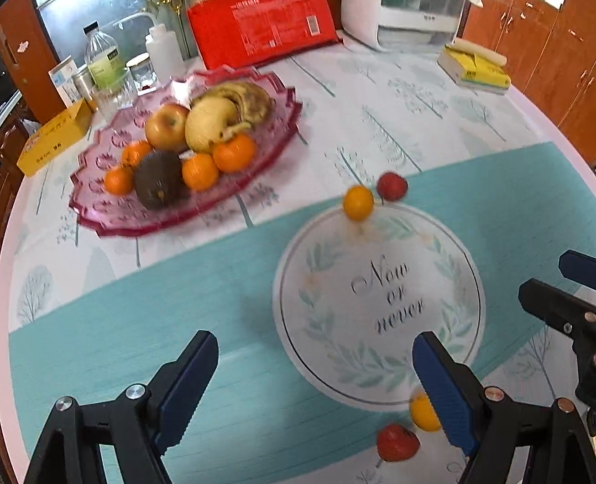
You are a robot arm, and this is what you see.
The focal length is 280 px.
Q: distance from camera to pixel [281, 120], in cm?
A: 27.5
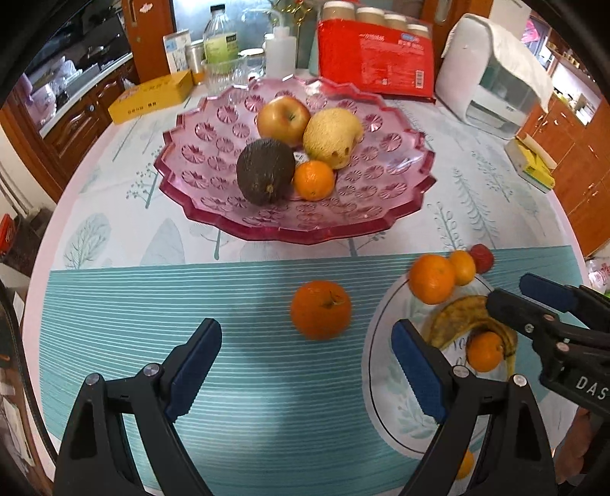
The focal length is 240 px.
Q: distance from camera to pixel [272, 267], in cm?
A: 20.8
